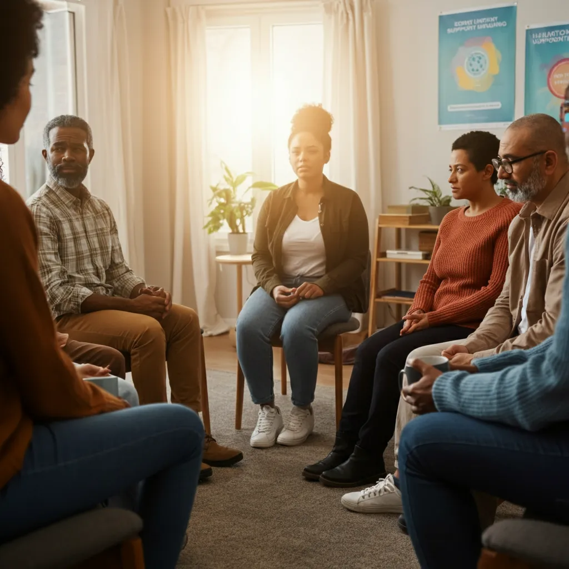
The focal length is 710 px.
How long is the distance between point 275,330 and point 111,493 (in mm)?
1659

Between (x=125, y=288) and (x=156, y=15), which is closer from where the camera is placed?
(x=125, y=288)

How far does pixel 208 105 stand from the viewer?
17.0 ft

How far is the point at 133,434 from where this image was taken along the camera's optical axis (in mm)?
1268

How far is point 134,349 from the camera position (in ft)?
8.11

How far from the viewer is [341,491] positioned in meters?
2.38

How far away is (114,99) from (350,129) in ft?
5.19

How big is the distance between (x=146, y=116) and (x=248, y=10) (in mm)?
1064

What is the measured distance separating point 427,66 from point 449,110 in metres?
0.33

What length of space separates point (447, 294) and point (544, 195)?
0.55 metres

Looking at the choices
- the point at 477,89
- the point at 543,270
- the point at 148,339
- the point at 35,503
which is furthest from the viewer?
the point at 477,89

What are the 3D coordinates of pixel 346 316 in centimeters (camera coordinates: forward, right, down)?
(292, 25, 13)

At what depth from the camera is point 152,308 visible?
262cm

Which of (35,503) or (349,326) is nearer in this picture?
(35,503)

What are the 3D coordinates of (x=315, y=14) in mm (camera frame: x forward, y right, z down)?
(4945, 218, -1871)

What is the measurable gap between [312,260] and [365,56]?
225 cm

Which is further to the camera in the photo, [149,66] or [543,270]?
[149,66]

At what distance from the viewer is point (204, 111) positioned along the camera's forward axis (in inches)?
201

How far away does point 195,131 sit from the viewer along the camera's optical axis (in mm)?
5152

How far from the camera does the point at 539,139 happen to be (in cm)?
213

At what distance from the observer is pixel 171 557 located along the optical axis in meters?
1.37

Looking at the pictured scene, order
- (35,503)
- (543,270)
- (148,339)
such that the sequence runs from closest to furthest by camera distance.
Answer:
(35,503) < (543,270) < (148,339)

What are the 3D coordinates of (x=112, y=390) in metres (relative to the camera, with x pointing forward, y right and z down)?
(1.47, -0.36, 0.22)
